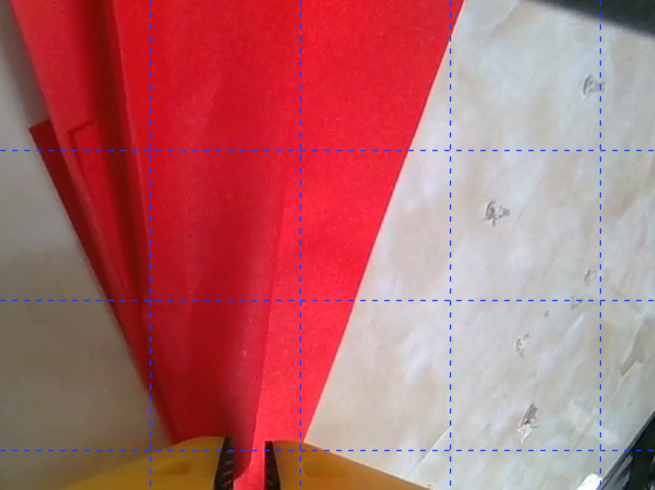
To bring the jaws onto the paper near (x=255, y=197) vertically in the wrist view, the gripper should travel 4cm up.
